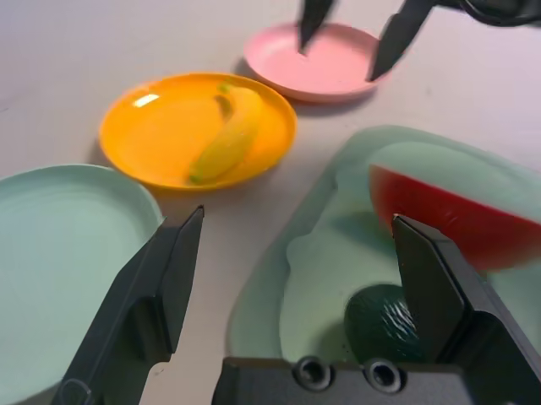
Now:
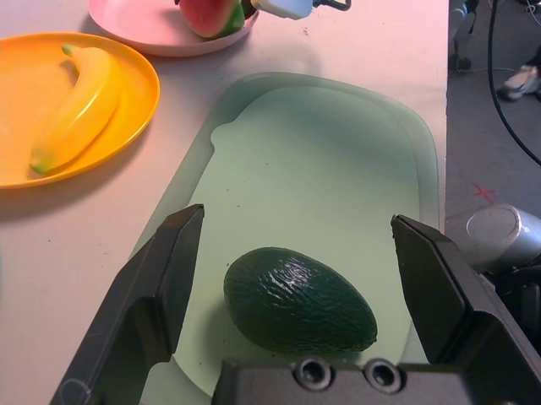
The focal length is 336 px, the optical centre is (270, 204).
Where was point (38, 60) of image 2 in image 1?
[201, 93]
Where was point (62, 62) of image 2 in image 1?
[215, 95]
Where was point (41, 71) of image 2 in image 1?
[202, 102]
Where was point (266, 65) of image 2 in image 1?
[390, 119]
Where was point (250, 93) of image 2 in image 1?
[373, 142]
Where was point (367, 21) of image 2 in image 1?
[496, 88]
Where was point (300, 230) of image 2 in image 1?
hidden
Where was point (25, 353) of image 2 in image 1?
hidden
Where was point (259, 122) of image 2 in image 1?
hidden
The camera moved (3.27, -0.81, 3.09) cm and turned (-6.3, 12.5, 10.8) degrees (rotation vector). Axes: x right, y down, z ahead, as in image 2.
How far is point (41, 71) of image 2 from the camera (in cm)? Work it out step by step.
In image 1: (202, 102)
Lens distortion: small
Without the rotation = (202, 102) rotated by (6.3, -12.5, -10.8) degrees = (92, 74)
Shift in x = 92 − 41 = 51 px
Pixels from centre = 92 − 270 = -178 px
Depth = (focal length × move right − pixels from centre × move ahead) / shift = (336 × 3.27 − (-178) × 3.09) / 51 = (1098.72 − (-550.02)) / 51 = 1648.74 / 51 = 32.3 cm
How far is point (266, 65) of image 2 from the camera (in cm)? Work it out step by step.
In image 1: (390, 119)
Lens distortion: small
Without the rotation = (390, 119) rotated by (6.3, -12.5, -10.8) degrees = (294, 69)
Shift in x = 294 − 266 = 28 px
Pixels from centre = 294 − 270 = 24 px
Depth = (focal length × move right − pixels from centre × move ahead) / shift = (336 × 3.27 − 24 × 3.09) / 28 = (1098.72 − 74.16) / 28 = 1024.56 / 28 = 36.6 cm
